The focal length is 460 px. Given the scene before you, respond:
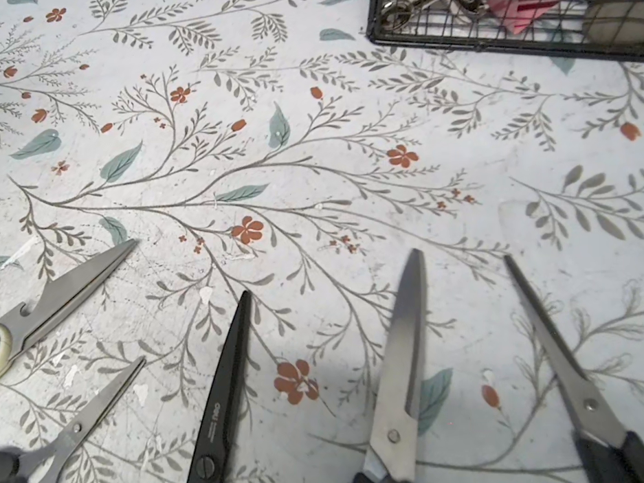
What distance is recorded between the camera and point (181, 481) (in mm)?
185

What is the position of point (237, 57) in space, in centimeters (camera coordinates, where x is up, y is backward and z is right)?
(11.4, -30.2, -5.8)

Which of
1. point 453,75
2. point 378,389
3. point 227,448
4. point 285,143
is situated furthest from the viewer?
point 453,75

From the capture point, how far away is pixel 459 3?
298mm

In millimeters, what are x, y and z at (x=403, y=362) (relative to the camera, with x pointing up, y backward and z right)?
(-47, -208, 31)

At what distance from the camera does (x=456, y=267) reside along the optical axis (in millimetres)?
237

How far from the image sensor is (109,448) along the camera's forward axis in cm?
18.8

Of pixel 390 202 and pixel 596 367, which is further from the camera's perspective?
pixel 390 202

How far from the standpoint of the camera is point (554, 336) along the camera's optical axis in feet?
0.719

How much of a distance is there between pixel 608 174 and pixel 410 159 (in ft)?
0.293

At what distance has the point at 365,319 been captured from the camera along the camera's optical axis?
0.223m

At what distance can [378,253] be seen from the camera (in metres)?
0.239

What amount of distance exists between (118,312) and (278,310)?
80 millimetres

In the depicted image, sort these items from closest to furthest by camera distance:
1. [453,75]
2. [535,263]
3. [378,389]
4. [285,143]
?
[378,389]
[535,263]
[285,143]
[453,75]

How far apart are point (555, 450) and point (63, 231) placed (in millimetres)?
247

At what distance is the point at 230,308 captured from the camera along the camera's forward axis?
221 millimetres

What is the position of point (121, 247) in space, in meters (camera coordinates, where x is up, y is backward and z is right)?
(-0.003, -0.229, -0.107)

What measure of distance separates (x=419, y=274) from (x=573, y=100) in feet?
0.433

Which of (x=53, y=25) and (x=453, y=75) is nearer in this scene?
(x=453, y=75)

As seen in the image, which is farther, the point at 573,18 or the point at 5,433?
the point at 573,18

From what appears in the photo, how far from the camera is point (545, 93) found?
28.8 cm

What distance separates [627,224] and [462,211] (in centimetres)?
6.9

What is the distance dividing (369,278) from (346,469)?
80 mm
